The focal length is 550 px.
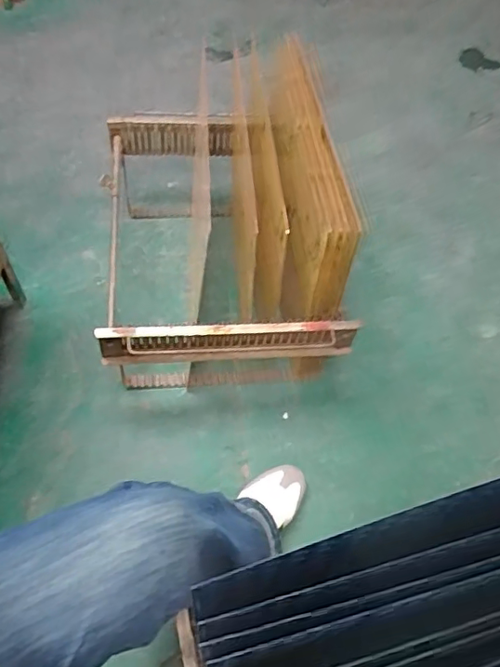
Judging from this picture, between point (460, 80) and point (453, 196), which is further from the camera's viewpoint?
point (460, 80)

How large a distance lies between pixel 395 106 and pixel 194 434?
1.141m

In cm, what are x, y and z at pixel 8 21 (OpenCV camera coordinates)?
(-69.8, -90.1, 161.3)

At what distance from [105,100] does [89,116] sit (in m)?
0.093

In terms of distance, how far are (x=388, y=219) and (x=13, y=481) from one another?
0.971 m

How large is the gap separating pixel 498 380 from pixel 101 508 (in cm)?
87.5

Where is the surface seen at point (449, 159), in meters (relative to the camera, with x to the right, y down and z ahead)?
(0.540, -0.471, 1.488)

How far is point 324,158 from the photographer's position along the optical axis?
2.747 ft

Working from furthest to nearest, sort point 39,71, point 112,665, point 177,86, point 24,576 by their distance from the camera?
point 177,86
point 39,71
point 112,665
point 24,576

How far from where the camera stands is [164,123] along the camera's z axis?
1.117 metres

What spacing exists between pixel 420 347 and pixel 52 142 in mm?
1072

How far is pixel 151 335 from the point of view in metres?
0.840

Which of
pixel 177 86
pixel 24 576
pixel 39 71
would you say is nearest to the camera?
pixel 24 576

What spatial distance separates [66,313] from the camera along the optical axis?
109.0cm

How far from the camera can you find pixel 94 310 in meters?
1.100

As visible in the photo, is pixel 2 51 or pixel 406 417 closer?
pixel 406 417

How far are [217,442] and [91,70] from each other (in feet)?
3.337

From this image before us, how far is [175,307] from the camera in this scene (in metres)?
1.167

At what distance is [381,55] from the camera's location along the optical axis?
1695 millimetres

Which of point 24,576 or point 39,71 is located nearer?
point 24,576

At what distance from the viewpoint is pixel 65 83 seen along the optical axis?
139.7 centimetres

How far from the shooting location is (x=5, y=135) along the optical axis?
4.274ft

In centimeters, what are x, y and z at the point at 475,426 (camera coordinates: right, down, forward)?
(42.0, 17.3, 102.0)
